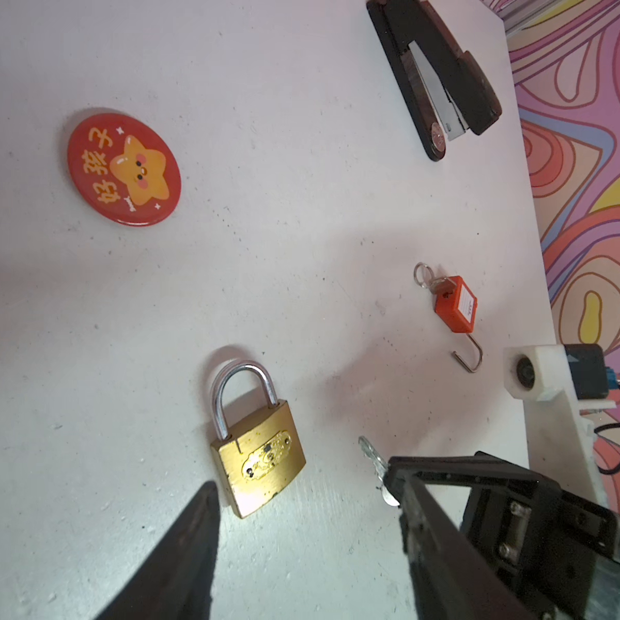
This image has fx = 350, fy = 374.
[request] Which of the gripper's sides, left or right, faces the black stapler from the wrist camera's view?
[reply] right
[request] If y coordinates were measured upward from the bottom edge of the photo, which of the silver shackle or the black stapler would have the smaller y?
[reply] the silver shackle
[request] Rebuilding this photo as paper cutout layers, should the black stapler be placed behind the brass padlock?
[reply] yes
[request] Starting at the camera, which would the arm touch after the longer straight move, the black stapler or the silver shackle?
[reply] the black stapler
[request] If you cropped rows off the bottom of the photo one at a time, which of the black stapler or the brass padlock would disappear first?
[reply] the brass padlock
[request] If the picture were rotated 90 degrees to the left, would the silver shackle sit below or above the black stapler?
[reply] below
